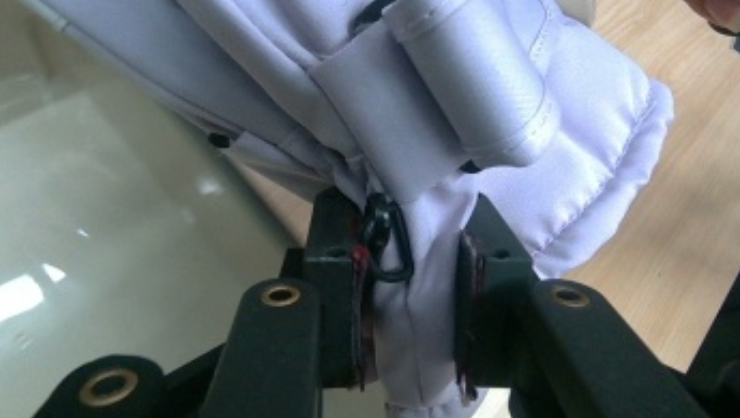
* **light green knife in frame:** No.
